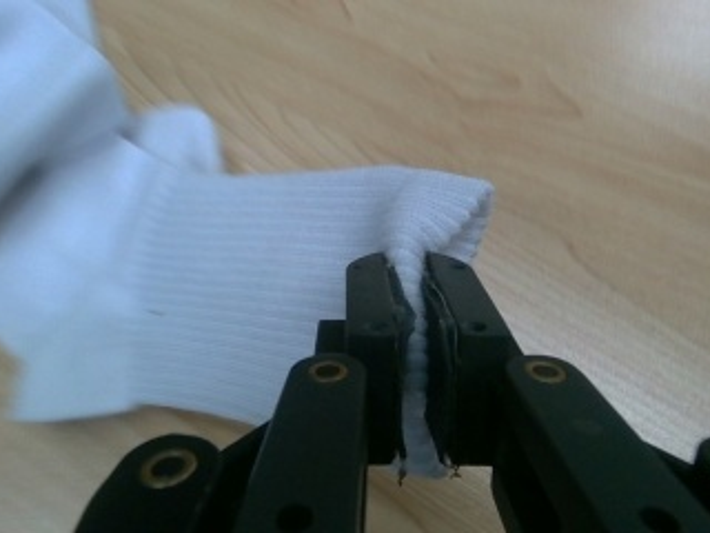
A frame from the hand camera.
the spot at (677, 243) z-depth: 157 mm
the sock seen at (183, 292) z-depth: 156 mm
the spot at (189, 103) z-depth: 192 mm
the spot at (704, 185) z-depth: 162 mm
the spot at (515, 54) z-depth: 185 mm
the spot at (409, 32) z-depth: 192 mm
